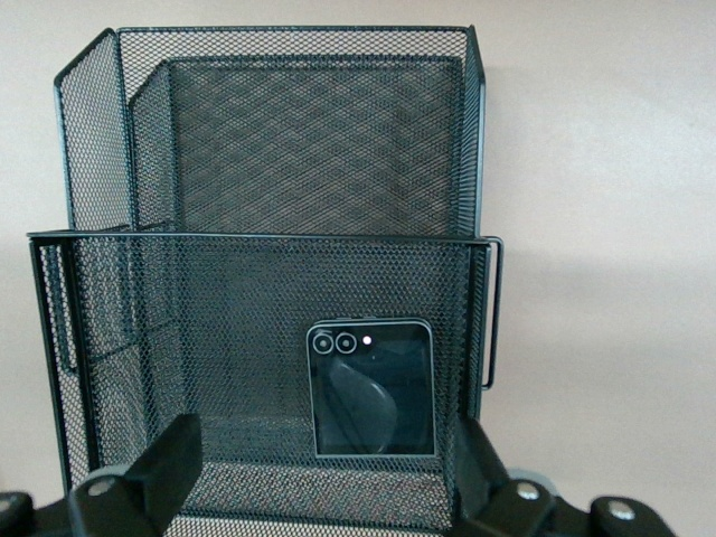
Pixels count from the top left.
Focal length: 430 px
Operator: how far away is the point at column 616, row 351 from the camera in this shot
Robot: 378 mm
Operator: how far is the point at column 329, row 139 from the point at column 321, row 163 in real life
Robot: 21 mm
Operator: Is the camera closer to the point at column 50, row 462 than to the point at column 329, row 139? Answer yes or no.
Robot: no
